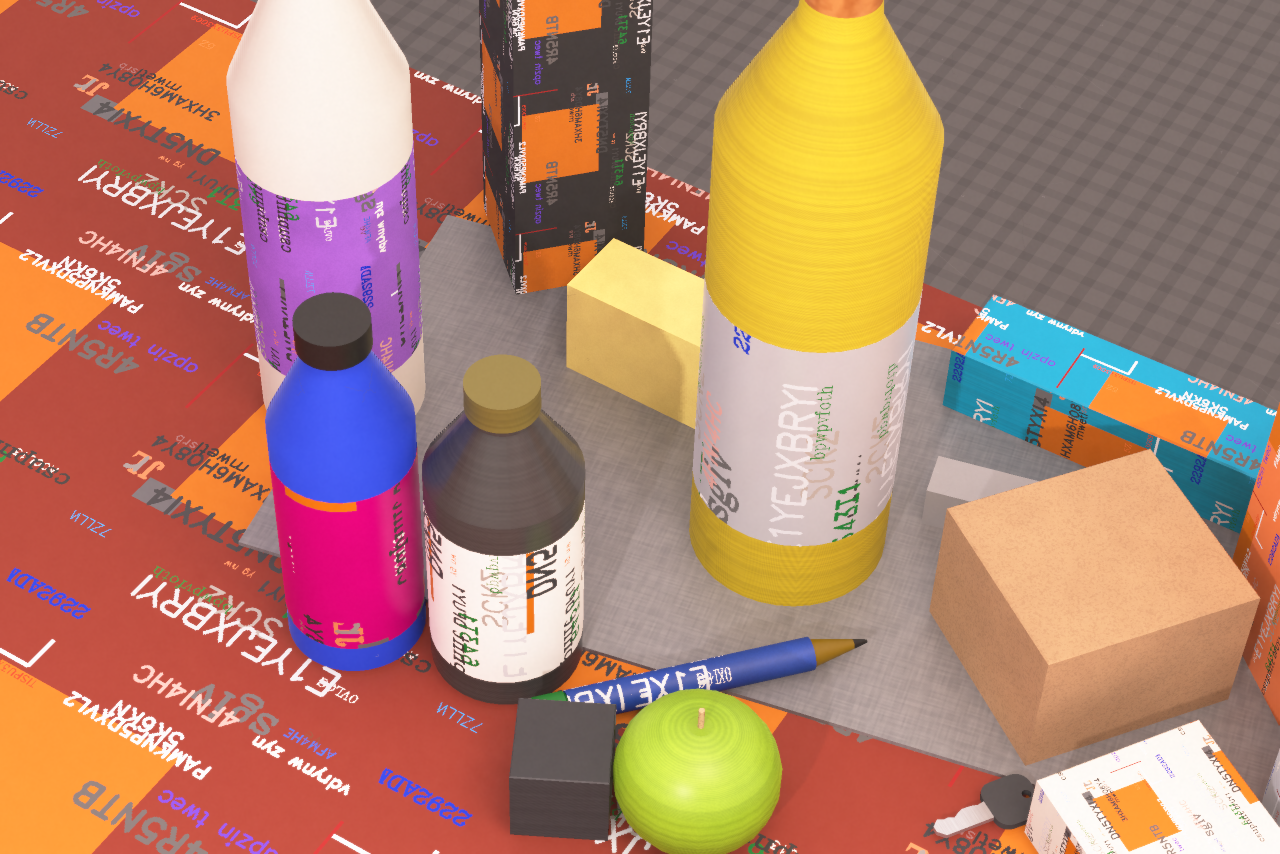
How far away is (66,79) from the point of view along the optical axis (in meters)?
1.336

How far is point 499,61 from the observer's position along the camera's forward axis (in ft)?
3.785

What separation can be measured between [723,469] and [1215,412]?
0.239 meters

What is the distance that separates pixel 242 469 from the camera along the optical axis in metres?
1.144

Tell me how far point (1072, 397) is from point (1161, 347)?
51.88 inches

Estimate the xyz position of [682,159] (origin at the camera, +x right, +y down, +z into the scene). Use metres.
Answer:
(0.044, -0.276, 2.588)

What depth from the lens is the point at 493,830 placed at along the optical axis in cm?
101.1

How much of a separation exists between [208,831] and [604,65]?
0.386 meters

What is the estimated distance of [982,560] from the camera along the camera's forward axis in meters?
1.025

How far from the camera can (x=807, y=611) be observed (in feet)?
3.582

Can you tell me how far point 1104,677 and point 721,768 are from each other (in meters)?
0.166

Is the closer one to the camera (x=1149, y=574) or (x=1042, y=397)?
(x=1149, y=574)

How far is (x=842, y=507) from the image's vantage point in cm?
105.2

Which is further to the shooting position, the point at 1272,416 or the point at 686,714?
the point at 1272,416

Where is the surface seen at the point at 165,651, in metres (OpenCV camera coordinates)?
(-0.203, 0.096, 1.070)

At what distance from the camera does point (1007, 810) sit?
101.8 centimetres

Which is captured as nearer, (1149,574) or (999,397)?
(1149,574)
